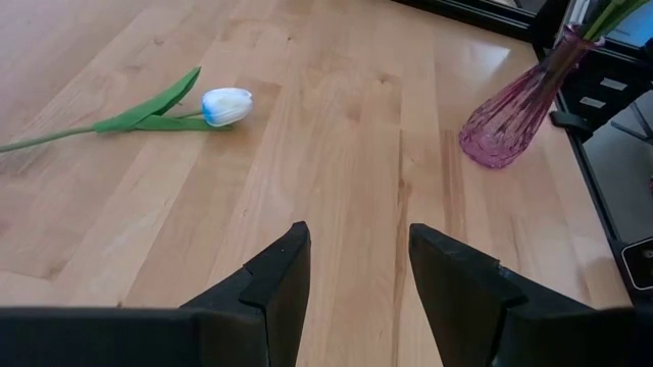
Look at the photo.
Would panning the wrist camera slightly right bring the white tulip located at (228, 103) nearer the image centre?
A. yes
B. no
B
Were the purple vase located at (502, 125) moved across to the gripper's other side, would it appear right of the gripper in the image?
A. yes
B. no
B
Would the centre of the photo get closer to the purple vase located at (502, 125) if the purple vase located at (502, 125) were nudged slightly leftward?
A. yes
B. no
A
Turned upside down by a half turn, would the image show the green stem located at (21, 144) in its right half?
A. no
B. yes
B
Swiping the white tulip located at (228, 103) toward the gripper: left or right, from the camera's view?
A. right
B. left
A
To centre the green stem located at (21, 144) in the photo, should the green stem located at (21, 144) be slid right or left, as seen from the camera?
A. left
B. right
B
